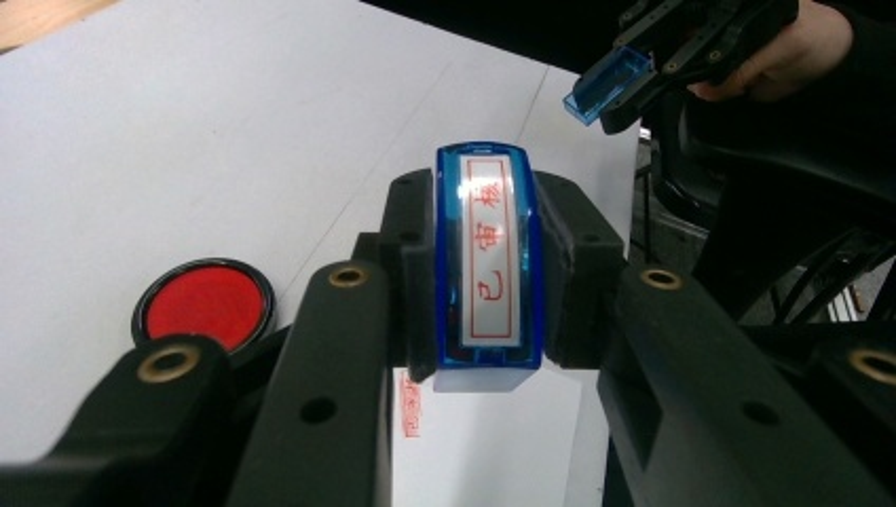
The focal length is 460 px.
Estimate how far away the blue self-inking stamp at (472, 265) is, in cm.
8.5
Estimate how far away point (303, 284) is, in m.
0.274
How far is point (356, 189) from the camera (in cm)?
32.9
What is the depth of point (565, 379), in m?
0.266
